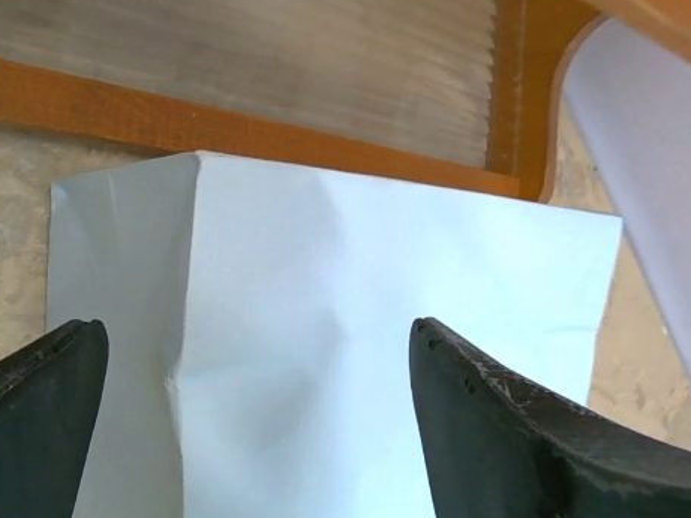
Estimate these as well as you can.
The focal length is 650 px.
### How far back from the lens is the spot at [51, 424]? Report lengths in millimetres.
110 mm

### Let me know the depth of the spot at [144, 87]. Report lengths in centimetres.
25.0 cm

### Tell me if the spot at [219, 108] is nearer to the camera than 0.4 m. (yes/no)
yes

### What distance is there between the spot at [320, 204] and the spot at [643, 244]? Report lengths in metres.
0.452 m

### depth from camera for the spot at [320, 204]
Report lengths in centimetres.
17.4 cm

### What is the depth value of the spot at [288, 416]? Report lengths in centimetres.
17.4 cm

